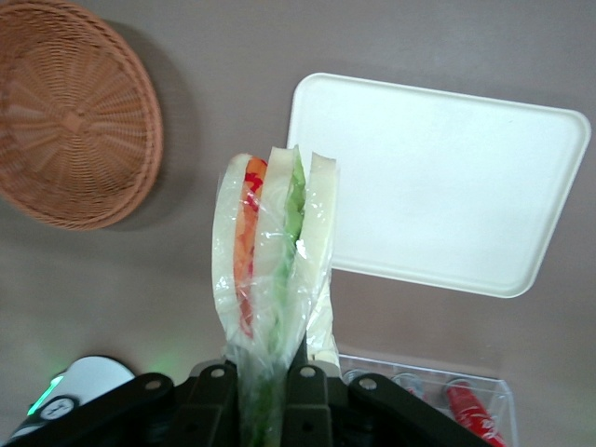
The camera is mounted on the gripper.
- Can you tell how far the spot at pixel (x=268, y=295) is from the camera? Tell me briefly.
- 4.9 in.
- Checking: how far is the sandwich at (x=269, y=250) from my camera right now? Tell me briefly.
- Roughly 5.2 in from the viewpoint.
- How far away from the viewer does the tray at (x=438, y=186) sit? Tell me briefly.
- About 19.7 in.
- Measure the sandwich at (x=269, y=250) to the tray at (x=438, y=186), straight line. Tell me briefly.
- About 16.8 in, straight-line.
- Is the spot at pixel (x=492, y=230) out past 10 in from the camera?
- Yes
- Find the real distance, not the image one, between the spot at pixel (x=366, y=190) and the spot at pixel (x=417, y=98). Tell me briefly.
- 5.4 in or so.
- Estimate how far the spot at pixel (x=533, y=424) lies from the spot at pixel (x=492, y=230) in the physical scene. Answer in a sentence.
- I get 14.1 in.
